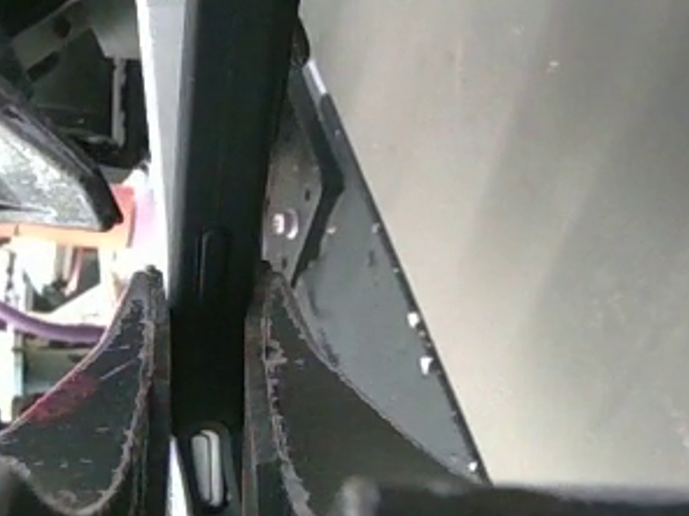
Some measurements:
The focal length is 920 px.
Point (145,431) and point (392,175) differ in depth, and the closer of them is point (145,431).
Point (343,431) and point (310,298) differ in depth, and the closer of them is point (343,431).
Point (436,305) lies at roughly 298 mm from the camera.
